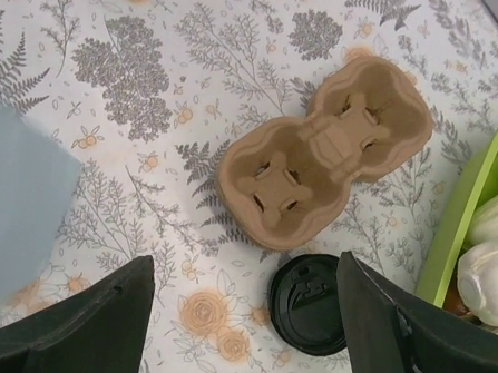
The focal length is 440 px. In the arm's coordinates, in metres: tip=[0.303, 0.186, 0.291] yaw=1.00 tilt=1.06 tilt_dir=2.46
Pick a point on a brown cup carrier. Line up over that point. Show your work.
Brown cup carrier: at (285, 176)
Spot straight below the gripper: (196, 280)
Offset right in the image ~ 0.082 m
Offset up in the image ~ 0.099 m
Image right, in the arm's axes = (cos(yaw), sin(yaw)) = (cos(1.00), sin(1.00)) = (0.540, 0.841)
Image up, in the arm's axes = (-sin(yaw), cos(yaw)) = (-0.841, 0.540)
Move = offset right * image right + offset up * image up = 0.082 * (0.540, 0.841) + 0.099 * (-0.841, 0.540) = (-0.039, 0.122) m
New position = tip + move = (0.303, 0.186) + (-0.039, 0.122) = (0.264, 0.308) m
Distance to move = sqrt((-0.039)**2 + 0.122**2) = 0.128 m
Lined up to begin with (within 0.02 m)? 0.128 >= 0.02, so no
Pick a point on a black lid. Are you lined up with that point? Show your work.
Black lid: at (305, 311)
Spot straight below the gripper: (196, 280)
Offset right in the image ~ 0.100 m
Offset up in the image ~ -0.028 m
Image right, in the arm's axes = (cos(yaw), sin(yaw)) = (cos(1.00), sin(1.00)) = (0.540, 0.841)
Image up, in the arm's axes = (-sin(yaw), cos(yaw)) = (-0.841, 0.540)
Move = offset right * image right + offset up * image up = 0.100 * (0.540, 0.841) + (-0.028) * (-0.841, 0.540) = (0.078, 0.069) m
New position = tip + move = (0.303, 0.186) + (0.078, 0.069) = (0.381, 0.255) m
Distance to move = sqrt(0.078**2 + 0.069**2) = 0.104 m
Lined up (within 0.02 m)? 0.104 >= 0.02, so no
